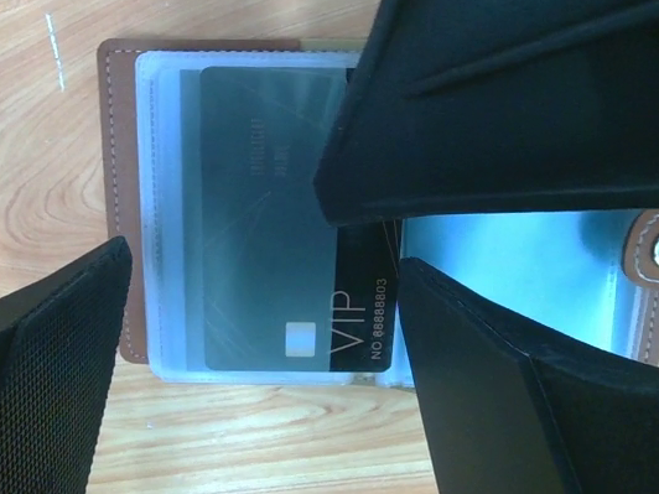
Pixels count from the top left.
<question>For this frame, decide whether the end effector is aligned with the dark credit card seen at (252, 185) to within 3.5 cm.
[a] Yes [b] No</question>
<answer>[a] Yes</answer>
<question>In which direction and by how much should the end effector translate sideways to align with the brown card holder seen at (118, 147)?
[a] right: 4 cm [b] left: 4 cm</question>
<answer>[b] left: 4 cm</answer>
<question>Tell me the along-axis distance from the gripper's tips to the brown card holder seen at (118, 147).
[a] 5 cm [b] 3 cm</question>
<answer>[b] 3 cm</answer>
